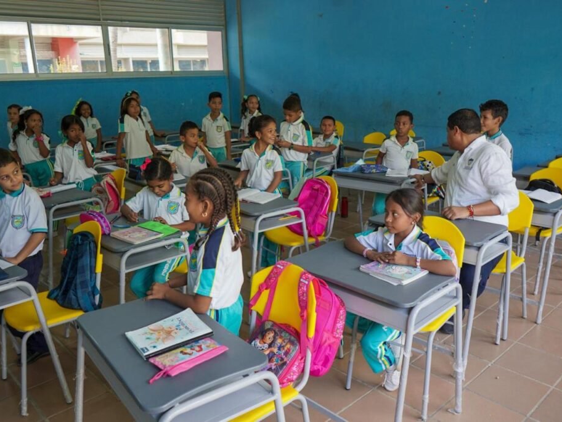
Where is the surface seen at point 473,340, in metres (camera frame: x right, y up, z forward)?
(1.10, -0.74, 2.81)

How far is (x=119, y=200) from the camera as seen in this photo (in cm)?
387

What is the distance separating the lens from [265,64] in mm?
8775

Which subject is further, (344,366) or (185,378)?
(344,366)

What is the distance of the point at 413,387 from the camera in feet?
7.81

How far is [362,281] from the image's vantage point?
1887 mm

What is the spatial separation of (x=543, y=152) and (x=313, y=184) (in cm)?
366

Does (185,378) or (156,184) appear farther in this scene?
(156,184)

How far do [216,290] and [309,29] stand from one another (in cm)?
696

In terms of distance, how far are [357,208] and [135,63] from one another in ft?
16.8

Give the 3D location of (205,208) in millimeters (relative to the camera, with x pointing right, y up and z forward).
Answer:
(-271, 10, 1791)

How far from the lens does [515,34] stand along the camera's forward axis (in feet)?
18.2

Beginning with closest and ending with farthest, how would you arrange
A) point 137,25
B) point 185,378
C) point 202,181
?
1. point 185,378
2. point 202,181
3. point 137,25

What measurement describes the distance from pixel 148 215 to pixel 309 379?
1.38m

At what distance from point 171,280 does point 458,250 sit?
1.24 m

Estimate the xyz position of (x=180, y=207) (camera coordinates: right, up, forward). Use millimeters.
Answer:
(-618, 21, 3081)

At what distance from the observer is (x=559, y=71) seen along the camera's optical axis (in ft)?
17.5

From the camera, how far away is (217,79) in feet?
30.6

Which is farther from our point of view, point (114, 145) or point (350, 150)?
point (114, 145)

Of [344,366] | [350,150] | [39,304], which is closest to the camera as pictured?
[39,304]

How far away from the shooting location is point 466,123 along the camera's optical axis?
2638mm

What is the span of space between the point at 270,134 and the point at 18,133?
2945mm

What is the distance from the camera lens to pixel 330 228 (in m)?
3.54
